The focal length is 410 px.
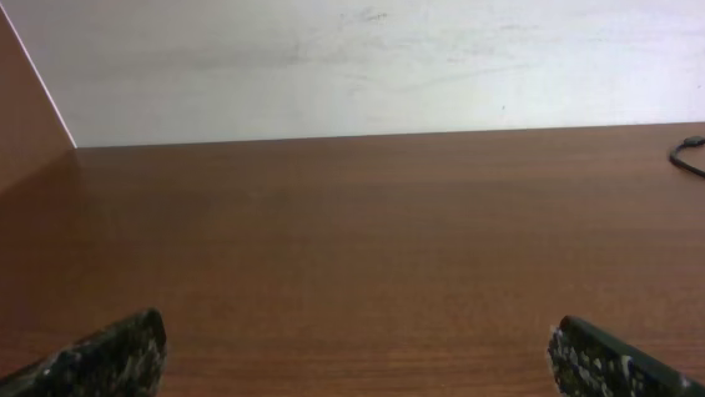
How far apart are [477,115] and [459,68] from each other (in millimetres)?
77

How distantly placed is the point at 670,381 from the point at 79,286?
453 mm

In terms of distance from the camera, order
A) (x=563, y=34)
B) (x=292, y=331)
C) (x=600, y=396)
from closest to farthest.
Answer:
(x=600, y=396) → (x=292, y=331) → (x=563, y=34)

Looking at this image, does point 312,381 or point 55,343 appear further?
point 55,343

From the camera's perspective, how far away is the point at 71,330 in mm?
343

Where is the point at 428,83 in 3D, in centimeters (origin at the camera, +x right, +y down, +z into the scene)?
(11.1, -16.8, 58.1)

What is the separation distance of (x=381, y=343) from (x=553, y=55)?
0.464 m

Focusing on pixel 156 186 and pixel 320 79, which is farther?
pixel 320 79

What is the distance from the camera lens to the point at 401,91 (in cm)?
59.3

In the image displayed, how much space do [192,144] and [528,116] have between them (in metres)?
0.529

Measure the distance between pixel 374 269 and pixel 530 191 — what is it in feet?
0.693

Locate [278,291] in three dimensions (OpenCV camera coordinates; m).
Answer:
(-0.064, 0.081, 0.357)

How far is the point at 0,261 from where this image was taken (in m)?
0.438

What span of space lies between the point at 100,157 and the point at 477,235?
0.597 m

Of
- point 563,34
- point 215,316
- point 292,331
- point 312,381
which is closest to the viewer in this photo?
point 312,381

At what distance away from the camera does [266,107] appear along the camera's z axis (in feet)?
2.072

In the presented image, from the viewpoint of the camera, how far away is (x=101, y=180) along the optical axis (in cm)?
58.5

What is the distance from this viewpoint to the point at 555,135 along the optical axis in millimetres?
566

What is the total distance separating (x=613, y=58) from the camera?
53.2 centimetres

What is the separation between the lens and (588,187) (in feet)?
1.463

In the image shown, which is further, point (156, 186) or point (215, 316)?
point (156, 186)

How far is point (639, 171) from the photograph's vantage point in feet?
1.520

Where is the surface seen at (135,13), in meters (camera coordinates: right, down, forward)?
(-0.308, -0.263, 0.578)
